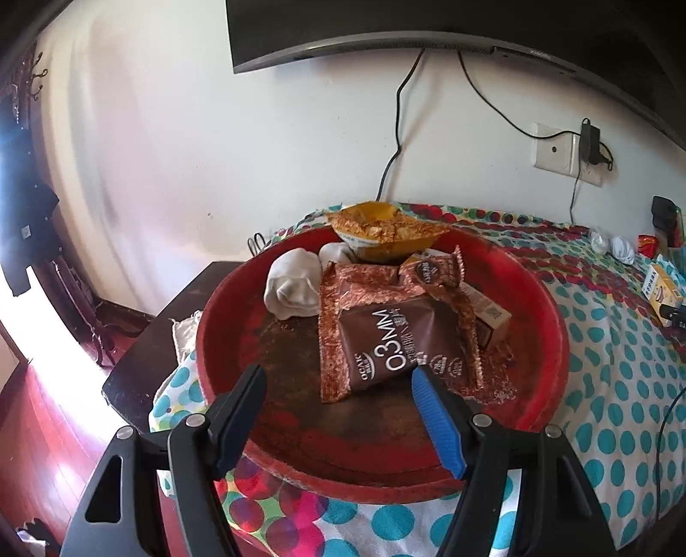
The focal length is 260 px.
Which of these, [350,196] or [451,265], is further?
[350,196]

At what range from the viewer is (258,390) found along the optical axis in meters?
0.096

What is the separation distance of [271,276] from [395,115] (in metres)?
0.359

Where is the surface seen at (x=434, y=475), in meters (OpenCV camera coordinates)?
(0.058, 0.109, 0.125)

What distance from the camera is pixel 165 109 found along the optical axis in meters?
0.439

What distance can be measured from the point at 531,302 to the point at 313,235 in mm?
267

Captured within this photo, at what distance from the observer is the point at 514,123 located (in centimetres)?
30.1

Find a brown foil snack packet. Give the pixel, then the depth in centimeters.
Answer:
[395, 343], 16.9 centimeters

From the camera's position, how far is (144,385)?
1.195ft

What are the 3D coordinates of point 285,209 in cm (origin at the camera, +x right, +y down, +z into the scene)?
(-11.6, -18.9, 54.7)

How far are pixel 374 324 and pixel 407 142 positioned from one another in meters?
0.373

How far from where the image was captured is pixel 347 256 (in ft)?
0.857

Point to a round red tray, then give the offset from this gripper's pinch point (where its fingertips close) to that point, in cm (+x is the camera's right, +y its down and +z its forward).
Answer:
(545, 309), offset (18.6, -2.3, 5.3)

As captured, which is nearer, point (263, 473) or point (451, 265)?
point (263, 473)

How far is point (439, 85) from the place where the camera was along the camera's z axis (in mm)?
310

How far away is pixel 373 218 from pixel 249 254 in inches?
19.36

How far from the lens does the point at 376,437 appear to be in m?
0.154

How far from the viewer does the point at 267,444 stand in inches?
6.01
